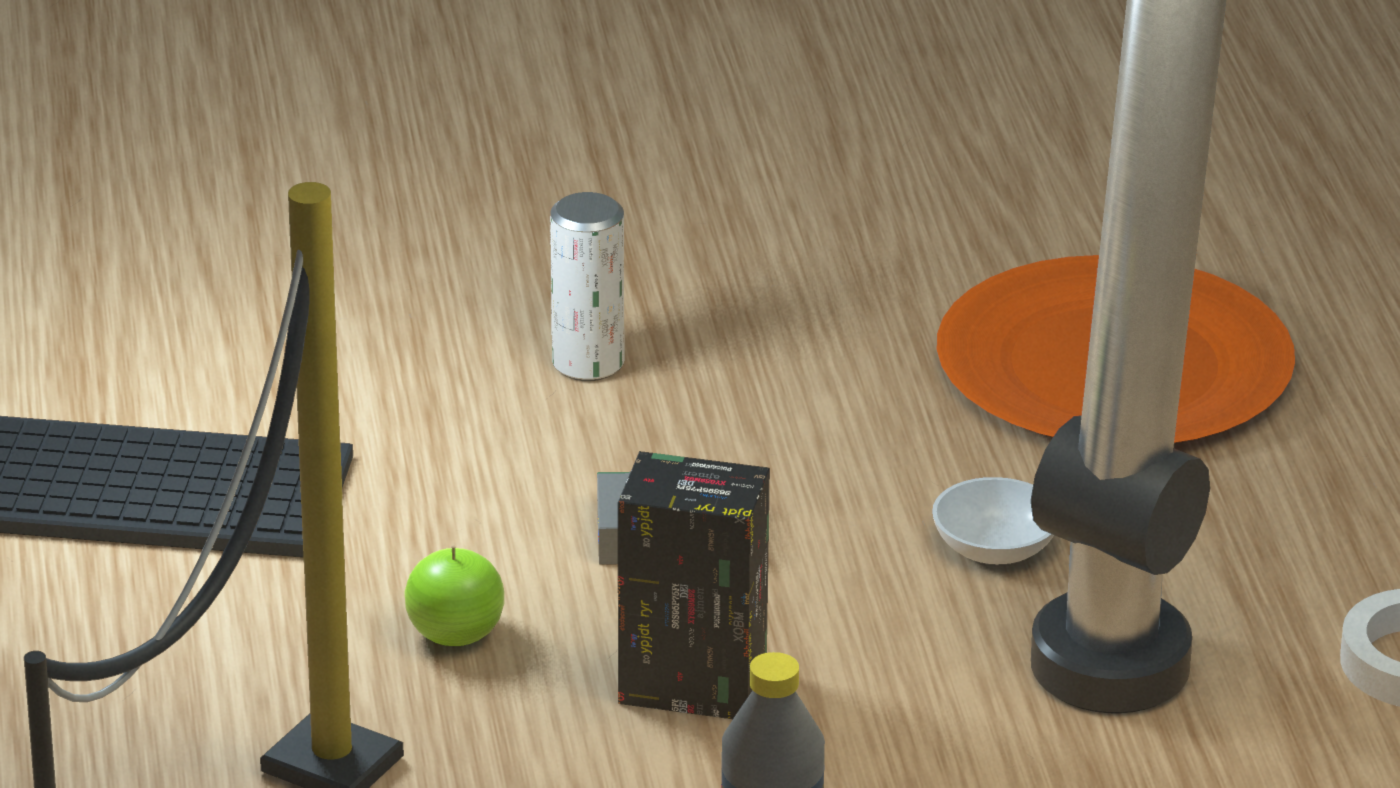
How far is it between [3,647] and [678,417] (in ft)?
1.771

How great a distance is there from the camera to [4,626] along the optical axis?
11.500 ft

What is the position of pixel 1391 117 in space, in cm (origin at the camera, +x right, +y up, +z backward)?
(55.1, 22.0, -410.7)

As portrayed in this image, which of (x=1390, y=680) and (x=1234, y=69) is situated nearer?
(x=1390, y=680)

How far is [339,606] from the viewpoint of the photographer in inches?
129.72

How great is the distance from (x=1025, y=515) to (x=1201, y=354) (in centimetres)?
26.4

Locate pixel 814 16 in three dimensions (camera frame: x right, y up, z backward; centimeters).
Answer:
(9.4, 31.1, -424.2)

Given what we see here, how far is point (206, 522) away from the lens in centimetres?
358.2

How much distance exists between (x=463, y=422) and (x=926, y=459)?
1.101 feet

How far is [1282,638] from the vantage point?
3.502 m

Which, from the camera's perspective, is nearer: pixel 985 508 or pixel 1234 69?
pixel 985 508

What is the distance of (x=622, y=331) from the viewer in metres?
3.764

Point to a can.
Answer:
(587, 286)

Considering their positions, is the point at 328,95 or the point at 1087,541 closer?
the point at 1087,541

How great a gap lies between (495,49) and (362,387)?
0.517 m

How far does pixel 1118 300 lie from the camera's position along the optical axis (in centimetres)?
329.7

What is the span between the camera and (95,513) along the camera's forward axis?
3596mm

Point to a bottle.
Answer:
(773, 732)

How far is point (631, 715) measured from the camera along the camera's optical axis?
11.232 feet
